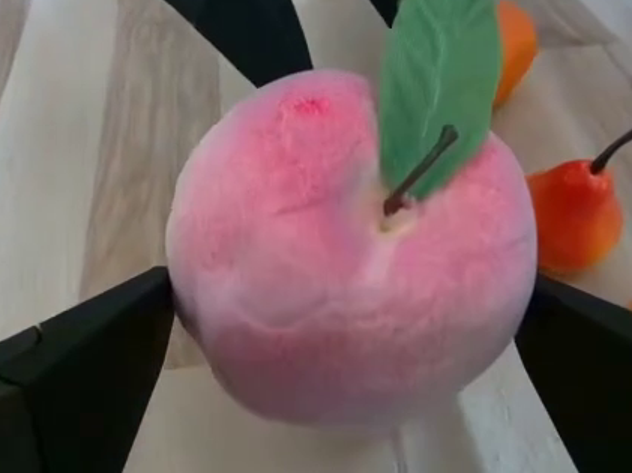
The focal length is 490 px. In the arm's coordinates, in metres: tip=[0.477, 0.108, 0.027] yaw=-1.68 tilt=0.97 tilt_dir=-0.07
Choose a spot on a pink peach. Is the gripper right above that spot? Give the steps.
Pink peach: at (350, 257)
Spot straight below the gripper: (346, 289)
Error right in the picture ≈ -0.001 m
Error up in the picture ≈ -0.010 m, ignoring height (the point only appears above the landing spot because of the viewpoint)
Picture right, in the arm's axes = (cos(yaw), sin(yaw)) = (cos(-1.68), sin(-1.68)) = (-0.109, -0.994)
Picture up, in the arm's axes = (-sin(yaw), cos(yaw)) = (0.994, -0.109)
Move = error right * picture right + error up * picture up = -0.001 * (-0.109, -0.994) + (-0.010) * (0.994, -0.109) = (-0.010, 0.002) m
Goal = tip + move = (0.477, 0.108) + (-0.010, 0.002) = (0.467, 0.110) m
Distance to move = sqrt((-0.010)^2 + 0.002^2) = 0.010 m
Lined up (within 0.02 m)? 0.010 < 0.02, so yes
